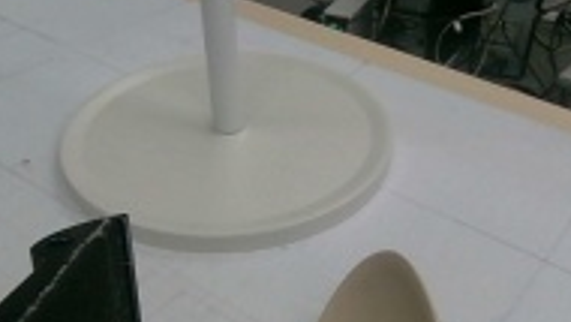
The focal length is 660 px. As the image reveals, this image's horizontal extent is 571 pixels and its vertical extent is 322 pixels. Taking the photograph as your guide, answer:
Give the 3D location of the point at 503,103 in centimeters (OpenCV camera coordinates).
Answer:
(16.0, -4.1, 47.4)

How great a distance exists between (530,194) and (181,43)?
0.309 meters

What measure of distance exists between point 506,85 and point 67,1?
4.684ft

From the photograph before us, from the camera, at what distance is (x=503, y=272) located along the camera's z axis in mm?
331

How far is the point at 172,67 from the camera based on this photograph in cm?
49.8

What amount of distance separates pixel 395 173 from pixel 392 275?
0.501ft

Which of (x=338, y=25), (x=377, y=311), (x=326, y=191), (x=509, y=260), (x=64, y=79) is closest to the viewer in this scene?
(x=377, y=311)

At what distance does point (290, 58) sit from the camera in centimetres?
50.6

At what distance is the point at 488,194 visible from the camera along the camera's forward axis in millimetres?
387

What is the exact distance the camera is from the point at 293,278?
332 mm

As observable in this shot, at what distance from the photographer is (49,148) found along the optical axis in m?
0.431

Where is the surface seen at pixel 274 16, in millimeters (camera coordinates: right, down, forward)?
(-8, -128, 600)

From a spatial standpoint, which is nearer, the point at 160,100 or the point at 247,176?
the point at 247,176

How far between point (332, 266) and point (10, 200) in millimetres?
193

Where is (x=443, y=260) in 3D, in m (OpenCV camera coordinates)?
(0.084, 0.053, 0.341)

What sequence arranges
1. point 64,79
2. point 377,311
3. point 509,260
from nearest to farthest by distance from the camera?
point 377,311
point 509,260
point 64,79

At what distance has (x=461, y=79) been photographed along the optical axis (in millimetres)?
502

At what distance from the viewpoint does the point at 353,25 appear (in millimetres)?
1826

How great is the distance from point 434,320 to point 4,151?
0.313 m

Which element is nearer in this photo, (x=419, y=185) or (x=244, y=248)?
(x=244, y=248)

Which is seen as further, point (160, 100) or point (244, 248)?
point (160, 100)

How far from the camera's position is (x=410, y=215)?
1.216 feet

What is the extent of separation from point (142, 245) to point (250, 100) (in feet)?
0.468
